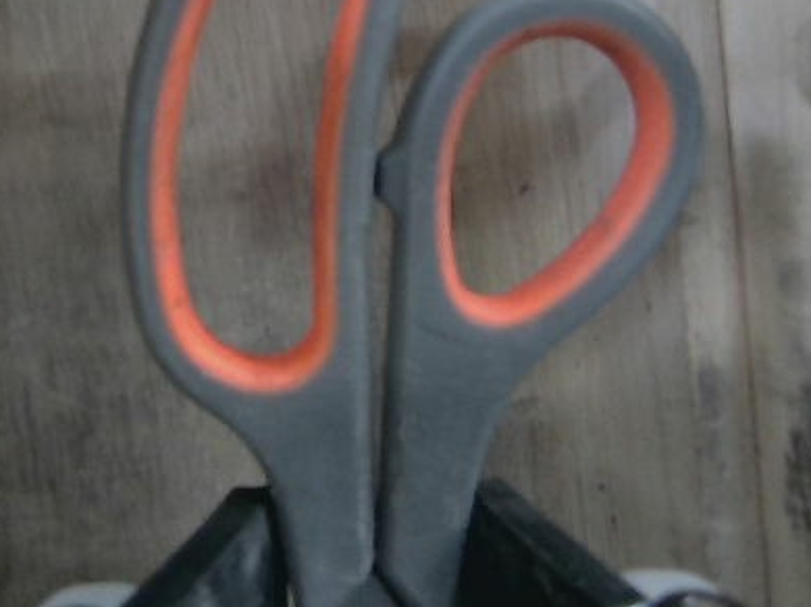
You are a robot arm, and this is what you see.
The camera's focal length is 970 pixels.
How far is the scissors at [375, 558] from where the fingertips are, in inches? Tell me briefly.
Around 1.1 in to the scissors at [375, 558].
